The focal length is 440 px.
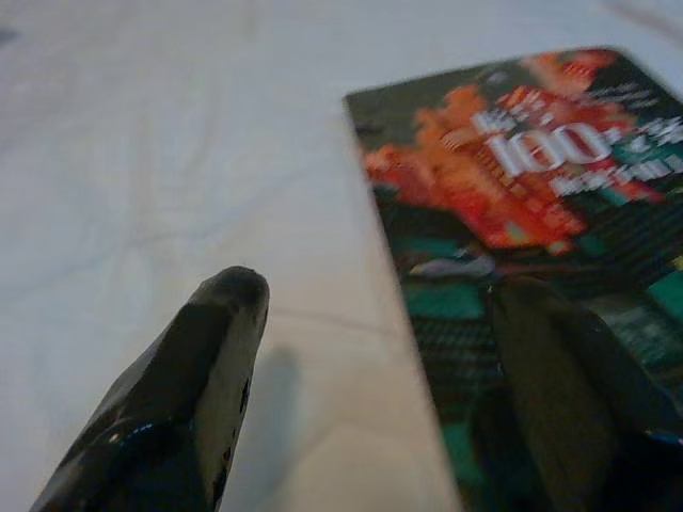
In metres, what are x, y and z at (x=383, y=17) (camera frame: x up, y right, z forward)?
(0.176, 0.030, 0.318)

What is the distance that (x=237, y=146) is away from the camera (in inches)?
8.39

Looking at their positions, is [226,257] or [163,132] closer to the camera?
[226,257]

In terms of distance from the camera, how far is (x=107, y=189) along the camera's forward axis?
19.7 cm

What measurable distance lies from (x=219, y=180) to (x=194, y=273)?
0.05 m

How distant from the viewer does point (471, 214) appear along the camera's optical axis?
164mm

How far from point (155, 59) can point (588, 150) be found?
10.67 inches

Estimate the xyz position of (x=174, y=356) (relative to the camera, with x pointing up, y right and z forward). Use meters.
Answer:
(-0.015, -0.025, 0.065)

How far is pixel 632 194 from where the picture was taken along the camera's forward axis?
0.16 m

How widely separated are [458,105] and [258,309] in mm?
161

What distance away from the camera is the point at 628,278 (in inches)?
5.27

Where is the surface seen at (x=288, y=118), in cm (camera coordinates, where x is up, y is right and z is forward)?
(7.2, -2.9, 22.8)

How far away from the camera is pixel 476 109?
0.679ft

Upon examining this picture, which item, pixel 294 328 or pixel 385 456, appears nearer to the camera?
pixel 385 456

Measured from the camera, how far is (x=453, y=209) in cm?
16.7

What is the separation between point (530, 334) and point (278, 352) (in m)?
0.08

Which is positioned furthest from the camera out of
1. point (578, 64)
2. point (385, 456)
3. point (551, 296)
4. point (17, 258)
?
point (578, 64)

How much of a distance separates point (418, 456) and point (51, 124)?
0.25m

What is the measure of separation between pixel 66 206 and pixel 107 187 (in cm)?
1.8

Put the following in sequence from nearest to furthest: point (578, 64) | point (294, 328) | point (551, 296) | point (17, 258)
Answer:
1. point (551, 296)
2. point (294, 328)
3. point (17, 258)
4. point (578, 64)

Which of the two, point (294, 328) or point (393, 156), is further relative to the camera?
point (393, 156)

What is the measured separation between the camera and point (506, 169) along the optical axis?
0.18 metres

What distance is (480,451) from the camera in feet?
0.36
